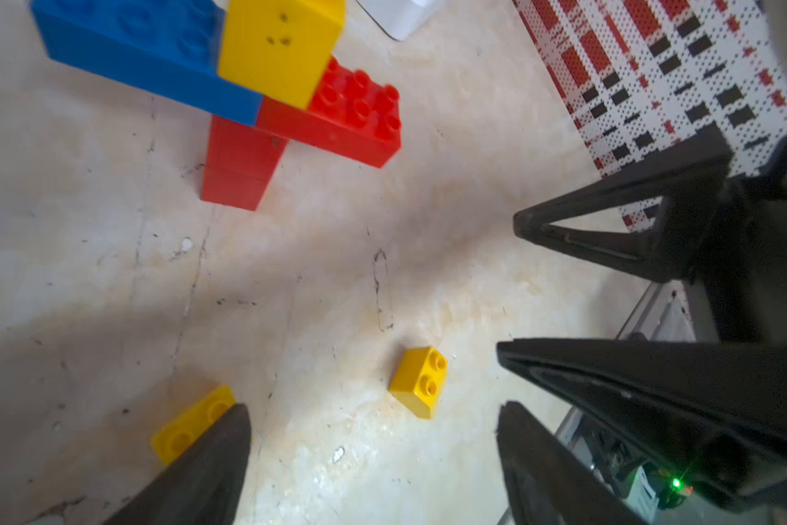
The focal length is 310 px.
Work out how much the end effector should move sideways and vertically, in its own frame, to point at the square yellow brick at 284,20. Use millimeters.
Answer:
27 to the left; 102 up
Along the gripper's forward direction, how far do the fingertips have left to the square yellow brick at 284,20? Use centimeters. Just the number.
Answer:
4.8
